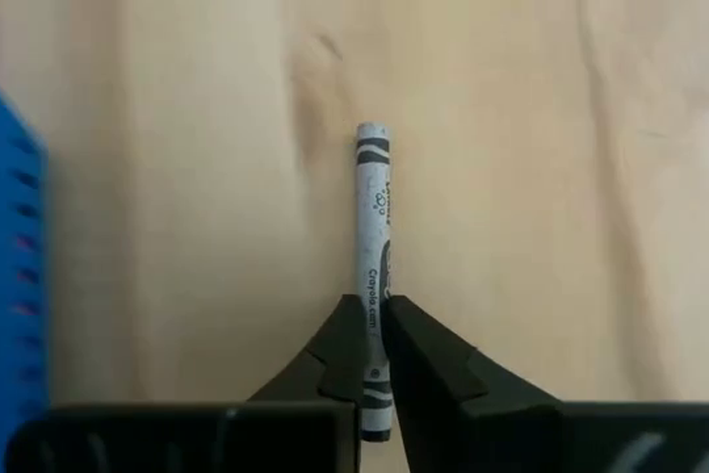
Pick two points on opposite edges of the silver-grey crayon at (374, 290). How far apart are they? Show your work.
True size ≈ 7.9 cm
Edges: (372, 122), (377, 442)
Size in pixels = √((377 - 372)² + (442 - 122)²) = 320 px
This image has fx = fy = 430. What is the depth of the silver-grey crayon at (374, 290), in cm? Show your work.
Depth = focal length · true size / size in pixels = 430 · 7.9 / 320 = 10.6 cm
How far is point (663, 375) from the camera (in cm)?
11.7
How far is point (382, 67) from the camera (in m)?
0.116
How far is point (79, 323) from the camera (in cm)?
9.9
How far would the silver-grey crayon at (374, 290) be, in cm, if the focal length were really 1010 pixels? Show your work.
Depth = focal length · true size / size in pixels = 1010 · 7.9 / 320 = 24.9 cm
